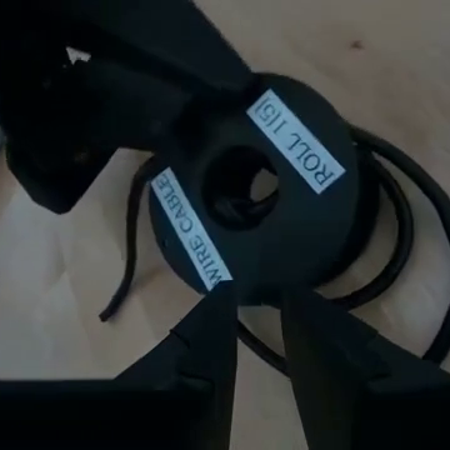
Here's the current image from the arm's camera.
<question>How does the arm need to move the fingertips, in the gripper frame, to reach the black labelled disc near (289, 238) in inches? Leave out the unit. Count right and up and forward as positive.</question>
<answer>(0.3, 0.5, 0.3)</answer>
